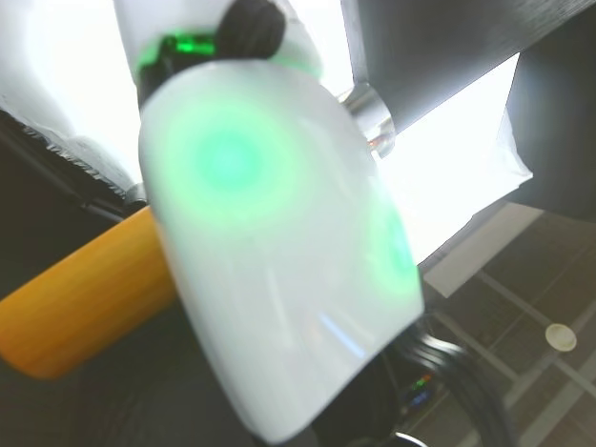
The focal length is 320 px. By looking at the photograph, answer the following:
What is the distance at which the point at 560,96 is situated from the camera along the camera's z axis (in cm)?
50.6

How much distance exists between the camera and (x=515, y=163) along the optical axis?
2.103ft

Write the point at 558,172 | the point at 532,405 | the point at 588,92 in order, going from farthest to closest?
the point at 532,405 > the point at 558,172 > the point at 588,92

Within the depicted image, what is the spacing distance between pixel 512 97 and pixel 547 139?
122mm

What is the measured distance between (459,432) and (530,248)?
1.153 metres

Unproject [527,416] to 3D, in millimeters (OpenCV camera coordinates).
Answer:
(1192, 995, 1471)

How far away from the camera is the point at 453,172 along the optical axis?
57.2cm

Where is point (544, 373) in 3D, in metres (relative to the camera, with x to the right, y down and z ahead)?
(1.321, 0.796, 1.533)

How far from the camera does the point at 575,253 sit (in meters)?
1.731

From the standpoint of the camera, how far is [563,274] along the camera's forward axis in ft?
5.606

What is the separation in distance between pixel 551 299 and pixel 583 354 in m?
0.307

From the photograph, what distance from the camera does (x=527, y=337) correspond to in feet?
5.374

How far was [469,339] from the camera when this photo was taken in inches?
68.48

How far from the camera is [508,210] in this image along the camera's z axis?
1849mm

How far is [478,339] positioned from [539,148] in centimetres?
149.5

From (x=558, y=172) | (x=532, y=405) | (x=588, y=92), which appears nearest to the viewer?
(x=588, y=92)

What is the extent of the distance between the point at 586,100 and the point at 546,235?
171.7cm

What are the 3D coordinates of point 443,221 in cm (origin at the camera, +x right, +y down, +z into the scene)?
(31.8, -0.4, 67.8)

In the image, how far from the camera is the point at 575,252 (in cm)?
173.3

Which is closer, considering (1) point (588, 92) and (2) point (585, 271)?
(1) point (588, 92)

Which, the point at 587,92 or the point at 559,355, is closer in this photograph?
the point at 587,92

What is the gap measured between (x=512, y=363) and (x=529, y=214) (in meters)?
0.877

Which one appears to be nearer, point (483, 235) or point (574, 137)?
point (574, 137)
